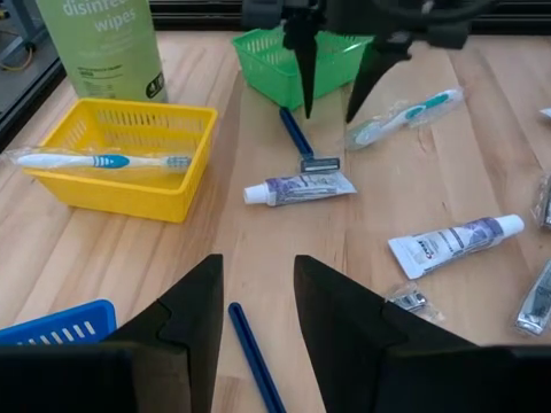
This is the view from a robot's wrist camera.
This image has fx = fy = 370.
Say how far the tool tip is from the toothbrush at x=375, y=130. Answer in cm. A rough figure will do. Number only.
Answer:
35
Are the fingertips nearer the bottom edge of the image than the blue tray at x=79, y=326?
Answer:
No
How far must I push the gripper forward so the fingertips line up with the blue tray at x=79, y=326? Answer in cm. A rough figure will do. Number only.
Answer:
10
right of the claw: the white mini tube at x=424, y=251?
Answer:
Yes
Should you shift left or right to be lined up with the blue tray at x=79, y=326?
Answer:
left
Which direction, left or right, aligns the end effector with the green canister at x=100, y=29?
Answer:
left
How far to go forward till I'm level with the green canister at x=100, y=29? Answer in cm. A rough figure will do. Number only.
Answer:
30
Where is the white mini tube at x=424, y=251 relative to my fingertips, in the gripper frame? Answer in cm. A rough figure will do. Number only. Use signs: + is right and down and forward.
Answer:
14, 7, 16
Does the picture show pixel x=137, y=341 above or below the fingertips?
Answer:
Below
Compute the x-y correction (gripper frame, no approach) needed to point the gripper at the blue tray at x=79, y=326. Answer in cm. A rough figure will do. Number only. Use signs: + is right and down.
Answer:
-10, 9
